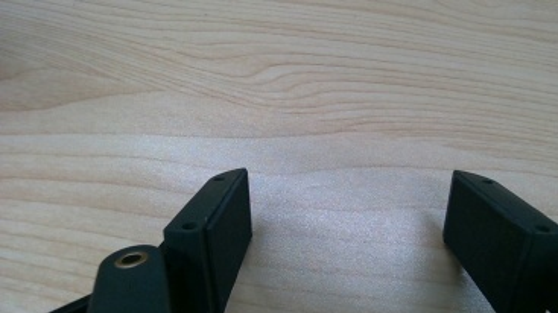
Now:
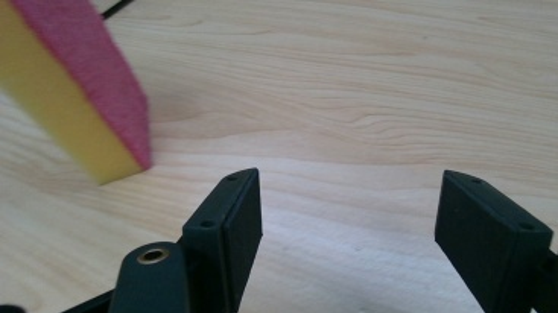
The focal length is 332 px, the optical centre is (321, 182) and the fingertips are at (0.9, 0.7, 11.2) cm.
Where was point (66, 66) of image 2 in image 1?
out of view
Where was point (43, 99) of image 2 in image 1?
out of view
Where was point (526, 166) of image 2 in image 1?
[484, 128]
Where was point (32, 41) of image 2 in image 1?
out of view
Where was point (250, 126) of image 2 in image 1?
[100, 89]
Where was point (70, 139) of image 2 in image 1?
out of view
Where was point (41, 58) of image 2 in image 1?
out of view
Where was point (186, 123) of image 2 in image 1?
[2, 87]
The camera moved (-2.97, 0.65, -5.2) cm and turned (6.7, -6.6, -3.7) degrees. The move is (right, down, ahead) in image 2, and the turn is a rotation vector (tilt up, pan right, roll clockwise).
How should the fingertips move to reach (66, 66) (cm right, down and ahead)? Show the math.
Same point in image 1: out of view, so can't triangulate
Depth by eye ≈ 13.2 cm
Right of the camera ≈ -10.3 cm
Down from the camera ≈ -4.6 cm
From the fingertips = (right, down, depth) - fingertips = (-10.3, -4.6, 13.2) - (0.9, 0.7, 11.2) = (-11.2, -5.3, 2.0) cm
Would closing now pinch that exact spot? no
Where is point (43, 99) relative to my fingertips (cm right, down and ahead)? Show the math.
Same point in image 1: out of view, so can't triangulate
Depth by eye ≈ 13.7 cm
Right of the camera = (x - centre x) * depth / focal length = (43 - 321) * 13.7 / 332 = -11.5 cm
Down from the camera = (y - centre y) * depth / focal length = (99 - 182) * 13.7 / 332 = -3.4 cm
From the fingertips = (right, down, depth) - fingertips = (-11.5, -3.4, 13.7) - (0.9, 0.7, 11.2) = (-12.4, -4.1, 2.5) cm
Would closing now pinch that exact spot? no
